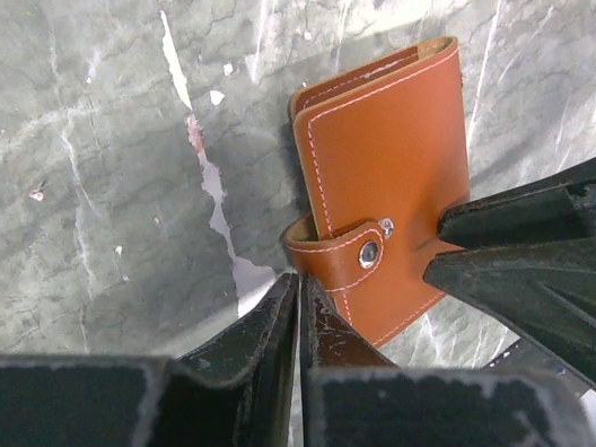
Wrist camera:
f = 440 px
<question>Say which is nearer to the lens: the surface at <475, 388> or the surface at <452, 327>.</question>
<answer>surface at <475, 388></answer>
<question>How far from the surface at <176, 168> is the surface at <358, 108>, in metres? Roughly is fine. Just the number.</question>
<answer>0.06</answer>
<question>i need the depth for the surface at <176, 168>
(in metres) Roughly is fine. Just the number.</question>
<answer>0.13</answer>
